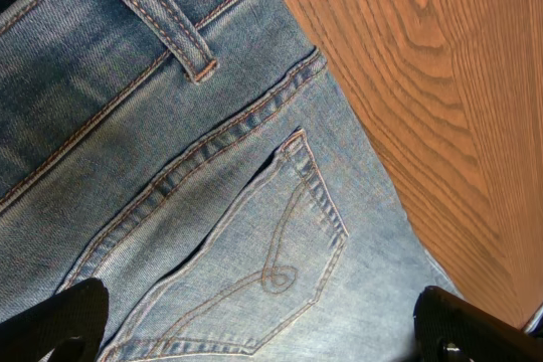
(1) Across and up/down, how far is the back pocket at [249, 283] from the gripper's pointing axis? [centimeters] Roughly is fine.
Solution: 1 left, 8 down
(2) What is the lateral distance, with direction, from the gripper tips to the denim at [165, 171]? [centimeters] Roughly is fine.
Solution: 5 left
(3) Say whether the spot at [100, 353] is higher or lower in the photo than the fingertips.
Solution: lower
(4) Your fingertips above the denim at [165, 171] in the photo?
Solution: no
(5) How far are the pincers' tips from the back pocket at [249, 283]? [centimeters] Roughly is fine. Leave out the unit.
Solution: 13
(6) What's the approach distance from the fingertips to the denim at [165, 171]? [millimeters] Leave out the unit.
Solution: 73
